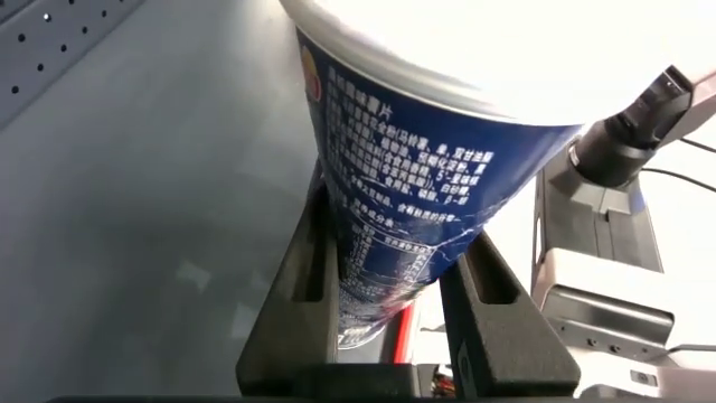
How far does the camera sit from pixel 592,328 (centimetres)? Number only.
41.8

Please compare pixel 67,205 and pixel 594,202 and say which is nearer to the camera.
pixel 67,205

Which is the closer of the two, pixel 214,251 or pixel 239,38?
pixel 214,251

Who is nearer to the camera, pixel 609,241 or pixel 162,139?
pixel 162,139

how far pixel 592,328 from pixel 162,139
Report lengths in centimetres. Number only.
47.7

